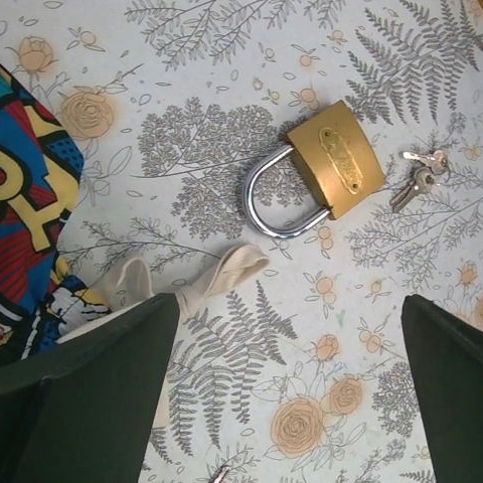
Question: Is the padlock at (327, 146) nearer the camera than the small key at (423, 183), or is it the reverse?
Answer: The padlock.

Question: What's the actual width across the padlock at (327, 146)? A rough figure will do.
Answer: 6 centimetres.

